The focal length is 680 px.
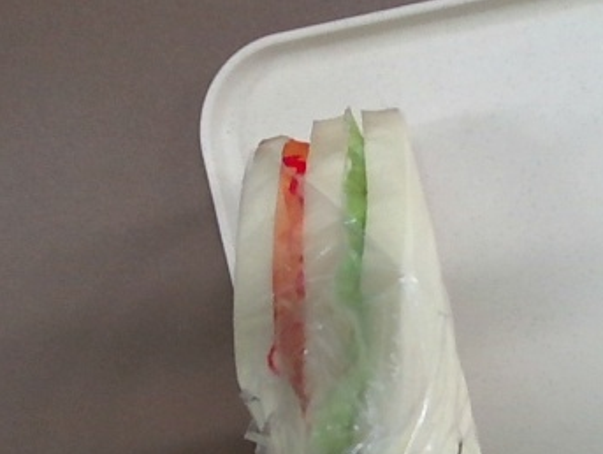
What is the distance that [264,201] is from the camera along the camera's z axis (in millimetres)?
180

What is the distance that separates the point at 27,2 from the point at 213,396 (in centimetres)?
16.0

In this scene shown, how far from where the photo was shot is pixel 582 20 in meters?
0.23

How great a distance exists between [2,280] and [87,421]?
6.4 cm

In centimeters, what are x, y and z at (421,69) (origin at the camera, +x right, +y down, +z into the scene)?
(4.2, -5.4, 23.8)

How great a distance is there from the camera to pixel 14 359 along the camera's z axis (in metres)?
0.29

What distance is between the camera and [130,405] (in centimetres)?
27.7

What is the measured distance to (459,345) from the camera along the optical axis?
24.2cm

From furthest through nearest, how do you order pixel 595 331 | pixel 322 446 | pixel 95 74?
pixel 95 74 > pixel 595 331 > pixel 322 446

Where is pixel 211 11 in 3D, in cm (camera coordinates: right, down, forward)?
(-3.1, -7.6, 25.6)

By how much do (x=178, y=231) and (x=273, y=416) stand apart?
0.13 metres

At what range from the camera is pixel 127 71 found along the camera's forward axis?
0.27 meters

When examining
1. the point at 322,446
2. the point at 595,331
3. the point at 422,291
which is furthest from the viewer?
the point at 595,331

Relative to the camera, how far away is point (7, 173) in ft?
0.91

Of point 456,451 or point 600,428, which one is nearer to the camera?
point 456,451

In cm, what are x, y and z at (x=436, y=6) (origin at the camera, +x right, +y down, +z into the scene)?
(4.6, -7.5, 23.5)

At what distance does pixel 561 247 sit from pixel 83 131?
0.18 metres

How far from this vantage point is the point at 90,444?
0.28 meters

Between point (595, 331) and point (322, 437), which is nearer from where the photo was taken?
point (322, 437)

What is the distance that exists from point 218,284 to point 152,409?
59 millimetres

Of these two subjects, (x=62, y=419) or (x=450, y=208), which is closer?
(x=450, y=208)

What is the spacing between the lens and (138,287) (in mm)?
272

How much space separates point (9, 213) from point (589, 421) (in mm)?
234
